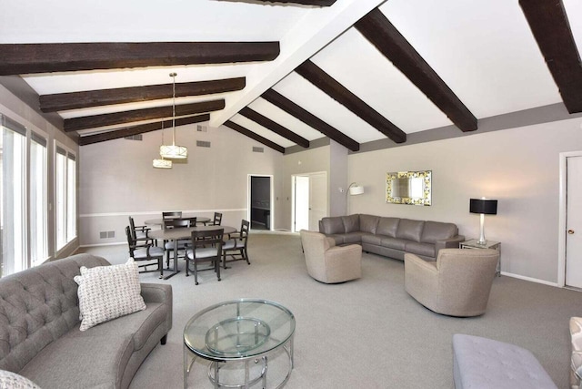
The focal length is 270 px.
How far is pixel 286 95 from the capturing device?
6.42 metres

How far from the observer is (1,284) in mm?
1741

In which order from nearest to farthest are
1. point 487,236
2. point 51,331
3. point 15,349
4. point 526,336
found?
1. point 15,349
2. point 51,331
3. point 526,336
4. point 487,236

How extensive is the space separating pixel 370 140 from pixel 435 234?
10.0 ft

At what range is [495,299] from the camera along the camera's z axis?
147 inches

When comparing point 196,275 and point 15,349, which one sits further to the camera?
point 196,275

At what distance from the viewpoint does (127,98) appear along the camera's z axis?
4.50m

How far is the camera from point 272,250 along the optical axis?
6621 mm

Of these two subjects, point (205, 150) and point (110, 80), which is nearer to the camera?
point (110, 80)

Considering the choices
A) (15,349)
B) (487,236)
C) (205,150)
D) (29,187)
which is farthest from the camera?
(205,150)

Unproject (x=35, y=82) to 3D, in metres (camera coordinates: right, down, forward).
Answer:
(-3.38, -1.48, 3.58)

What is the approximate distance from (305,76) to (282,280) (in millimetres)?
3728

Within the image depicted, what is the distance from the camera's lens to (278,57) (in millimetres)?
4180

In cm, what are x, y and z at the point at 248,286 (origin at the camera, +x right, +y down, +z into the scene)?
(-65, 142, 419)

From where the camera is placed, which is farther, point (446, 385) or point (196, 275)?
point (196, 275)

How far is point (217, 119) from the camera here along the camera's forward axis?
25.5ft

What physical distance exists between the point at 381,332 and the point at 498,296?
87.2 inches

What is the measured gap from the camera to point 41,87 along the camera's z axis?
147 inches

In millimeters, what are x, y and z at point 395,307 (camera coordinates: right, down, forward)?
(1326, 1436, 3453)

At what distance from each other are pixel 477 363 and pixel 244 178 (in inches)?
325

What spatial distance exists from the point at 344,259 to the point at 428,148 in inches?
138

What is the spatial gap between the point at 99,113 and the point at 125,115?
47 cm

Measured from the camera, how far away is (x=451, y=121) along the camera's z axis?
17.5ft
